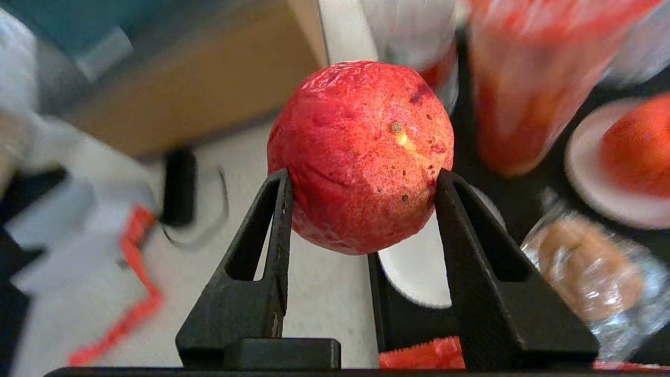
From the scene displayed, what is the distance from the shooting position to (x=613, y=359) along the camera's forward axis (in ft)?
0.702

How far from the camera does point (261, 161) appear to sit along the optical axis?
0.386 metres

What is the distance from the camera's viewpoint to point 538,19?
14.4 cm

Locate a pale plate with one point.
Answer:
(586, 193)

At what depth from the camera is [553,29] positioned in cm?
14.2

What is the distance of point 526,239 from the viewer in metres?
0.255

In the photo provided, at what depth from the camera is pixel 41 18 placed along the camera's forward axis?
0.241 meters
